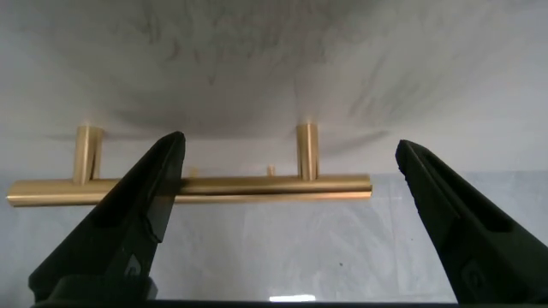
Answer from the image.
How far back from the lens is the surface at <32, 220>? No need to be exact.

Its depth is about 50 centimeters.

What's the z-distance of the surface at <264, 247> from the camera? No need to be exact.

Roughly 54 centimeters.

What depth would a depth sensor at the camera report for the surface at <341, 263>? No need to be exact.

The depth is 55 centimeters.

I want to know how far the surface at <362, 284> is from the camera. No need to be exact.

Its depth is about 55 centimeters.

